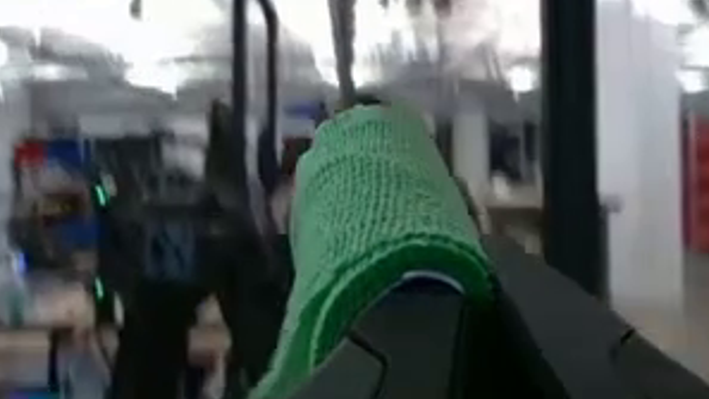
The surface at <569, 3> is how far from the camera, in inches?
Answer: 22.6
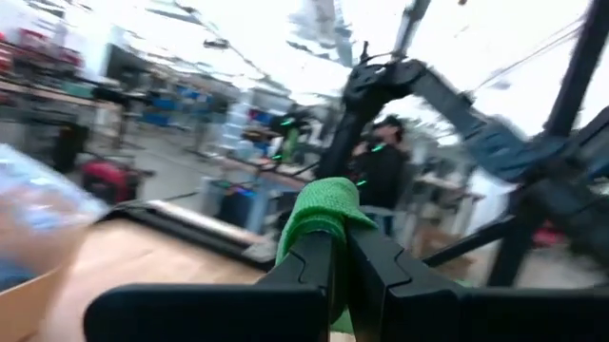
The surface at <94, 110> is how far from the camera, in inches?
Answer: 132.6
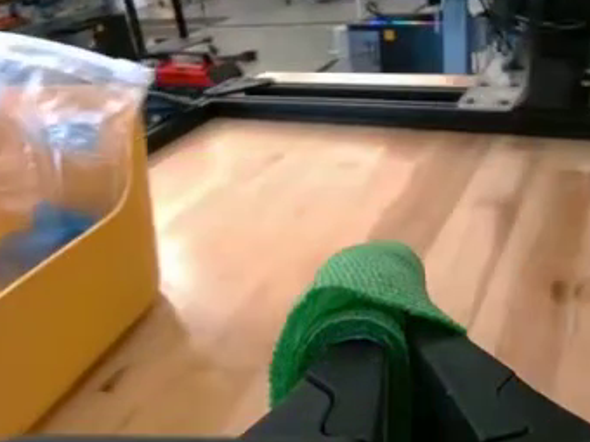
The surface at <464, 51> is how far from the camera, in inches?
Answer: 79.8
